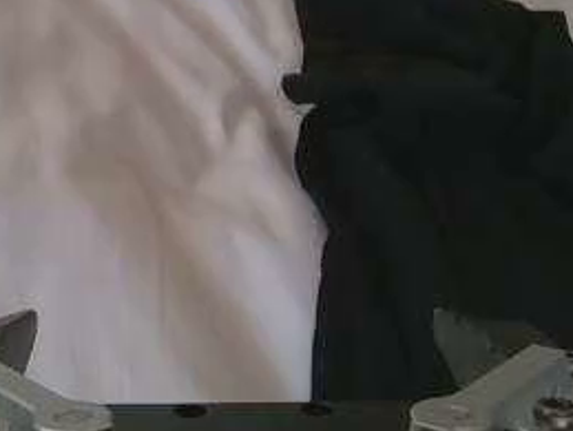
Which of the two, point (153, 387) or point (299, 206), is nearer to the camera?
point (153, 387)

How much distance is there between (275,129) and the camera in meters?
0.435

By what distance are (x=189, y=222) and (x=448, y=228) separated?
13.9cm

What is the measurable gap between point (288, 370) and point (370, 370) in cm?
3.1

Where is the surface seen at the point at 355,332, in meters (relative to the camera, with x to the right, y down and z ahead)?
(0.026, 0.045, 0.349)

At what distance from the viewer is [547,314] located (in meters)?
0.442

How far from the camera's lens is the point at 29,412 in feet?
0.432

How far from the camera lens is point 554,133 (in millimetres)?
550

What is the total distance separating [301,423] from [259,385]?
180mm

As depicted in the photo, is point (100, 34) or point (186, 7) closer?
point (100, 34)

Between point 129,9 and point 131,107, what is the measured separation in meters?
0.079

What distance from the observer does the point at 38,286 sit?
28.7 cm

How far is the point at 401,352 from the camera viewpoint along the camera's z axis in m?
0.350

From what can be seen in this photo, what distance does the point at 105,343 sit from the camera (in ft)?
0.947

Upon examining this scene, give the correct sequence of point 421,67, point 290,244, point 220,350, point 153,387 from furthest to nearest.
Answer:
point 421,67
point 290,244
point 220,350
point 153,387

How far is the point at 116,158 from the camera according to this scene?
1.155 ft

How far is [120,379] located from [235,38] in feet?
0.783

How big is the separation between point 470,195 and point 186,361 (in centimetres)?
22.7

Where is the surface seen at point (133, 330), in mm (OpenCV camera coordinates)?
(-52, 39, 298)

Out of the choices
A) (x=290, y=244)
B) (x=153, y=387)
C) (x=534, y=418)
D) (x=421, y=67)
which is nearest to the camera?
(x=534, y=418)

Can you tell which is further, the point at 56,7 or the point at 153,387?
the point at 56,7

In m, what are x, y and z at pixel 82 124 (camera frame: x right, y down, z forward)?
(-0.084, -0.037, 0.352)

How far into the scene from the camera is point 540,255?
484mm
